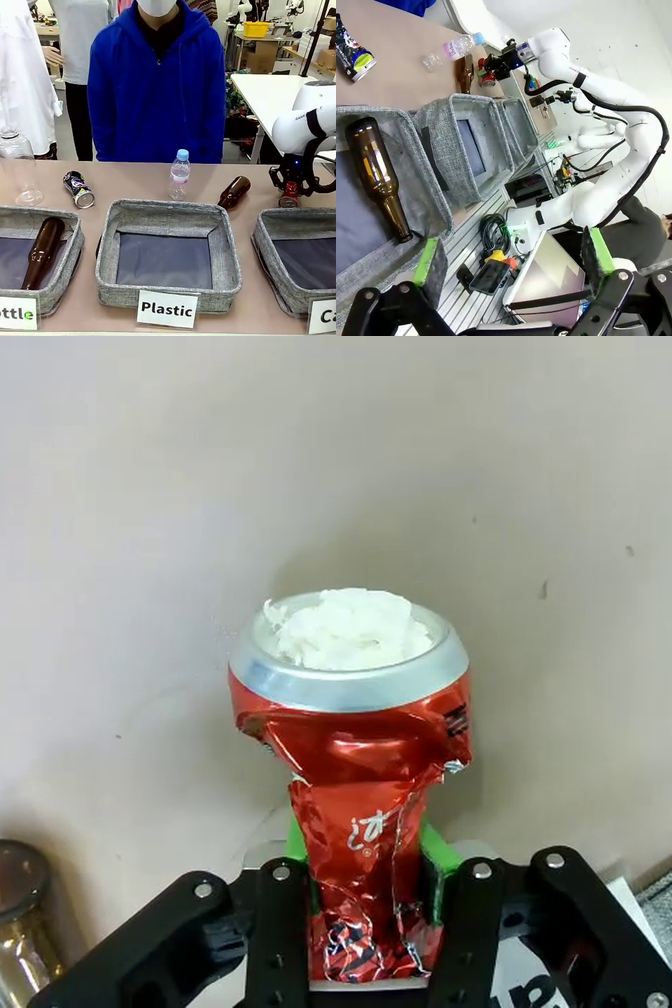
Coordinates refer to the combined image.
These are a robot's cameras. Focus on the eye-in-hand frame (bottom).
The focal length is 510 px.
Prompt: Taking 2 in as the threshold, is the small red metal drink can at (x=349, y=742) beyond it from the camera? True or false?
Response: True.

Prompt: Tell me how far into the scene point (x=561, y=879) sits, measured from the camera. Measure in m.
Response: 0.099 m.

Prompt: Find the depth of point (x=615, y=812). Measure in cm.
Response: 17.7 cm.

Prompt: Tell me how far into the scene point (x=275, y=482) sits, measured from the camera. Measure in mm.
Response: 135 mm.

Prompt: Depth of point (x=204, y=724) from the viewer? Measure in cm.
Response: 15.9 cm.

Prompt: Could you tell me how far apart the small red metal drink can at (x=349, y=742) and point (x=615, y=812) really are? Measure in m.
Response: 0.135 m.

